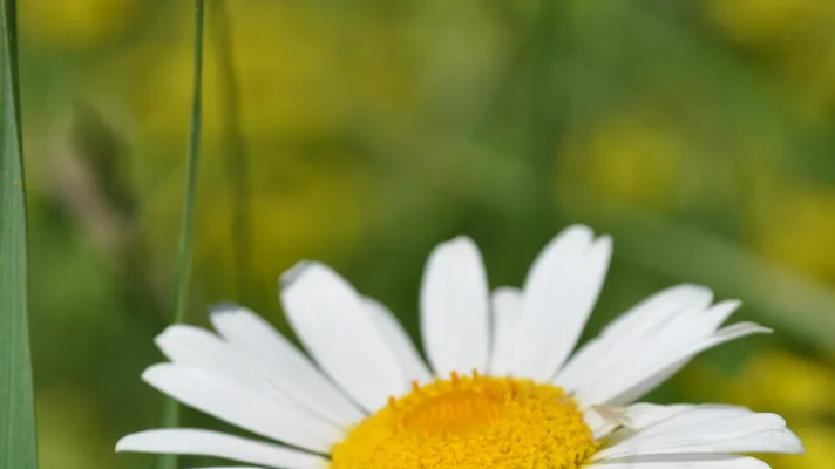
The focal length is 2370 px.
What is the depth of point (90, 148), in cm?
22.1
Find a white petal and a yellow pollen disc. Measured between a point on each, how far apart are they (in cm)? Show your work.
White petal: at (223, 449), depth ≈ 15.9 cm
Yellow pollen disc: at (462, 449), depth ≈ 15.5 cm
Gap across the image ≈ 1.6 cm
Depth gap = 15.9 − 15.5 = 0.4 cm
Straight-line distance = √(gap across the image² + depth gap²) = √(1.6² + 0.4²) = 1.6 cm
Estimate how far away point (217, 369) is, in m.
0.166
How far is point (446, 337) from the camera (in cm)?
18.0
